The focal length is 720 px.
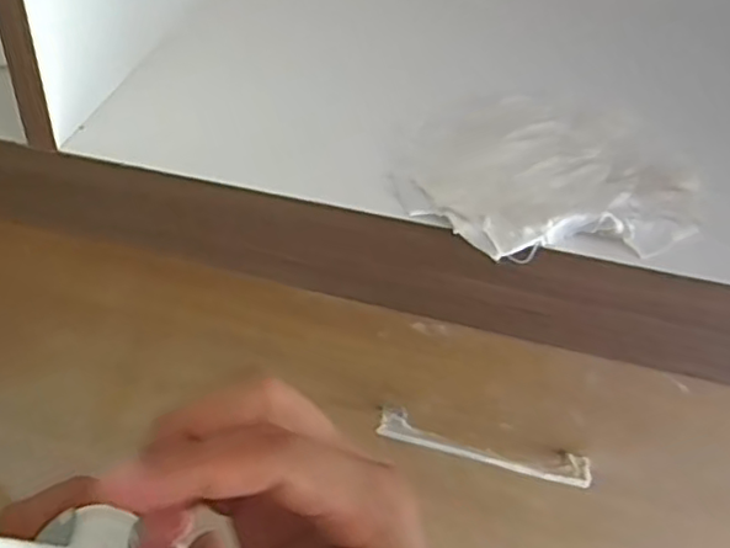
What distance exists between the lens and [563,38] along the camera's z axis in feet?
2.20

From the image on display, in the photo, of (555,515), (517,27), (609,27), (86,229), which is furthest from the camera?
(555,515)

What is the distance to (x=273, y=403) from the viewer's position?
24.0cm

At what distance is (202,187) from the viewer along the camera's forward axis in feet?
1.49

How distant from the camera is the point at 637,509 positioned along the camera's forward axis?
29.24 inches

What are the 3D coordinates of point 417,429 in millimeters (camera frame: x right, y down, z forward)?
(47, 143, 707)

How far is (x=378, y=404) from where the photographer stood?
2.328 feet

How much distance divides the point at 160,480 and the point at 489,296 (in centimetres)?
30.3

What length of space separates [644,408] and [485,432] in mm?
144

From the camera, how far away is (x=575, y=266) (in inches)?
17.37

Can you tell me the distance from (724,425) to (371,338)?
0.951 feet

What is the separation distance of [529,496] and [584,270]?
39.9cm

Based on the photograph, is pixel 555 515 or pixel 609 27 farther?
pixel 555 515

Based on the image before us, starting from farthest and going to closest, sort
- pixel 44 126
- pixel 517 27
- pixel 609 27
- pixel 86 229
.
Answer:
pixel 517 27
pixel 609 27
pixel 86 229
pixel 44 126

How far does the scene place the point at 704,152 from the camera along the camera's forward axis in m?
0.65

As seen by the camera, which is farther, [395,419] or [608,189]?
[395,419]

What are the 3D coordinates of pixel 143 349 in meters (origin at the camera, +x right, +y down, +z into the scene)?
(-0.234, 0.078, 0.755)

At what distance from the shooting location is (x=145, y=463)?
203mm

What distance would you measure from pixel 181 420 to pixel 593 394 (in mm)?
480

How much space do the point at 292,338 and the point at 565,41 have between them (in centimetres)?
37.4

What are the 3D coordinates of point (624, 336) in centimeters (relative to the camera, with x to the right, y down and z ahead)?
(15.7, 3.6, 46.7)

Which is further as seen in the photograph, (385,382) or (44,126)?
(385,382)

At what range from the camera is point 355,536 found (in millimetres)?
228
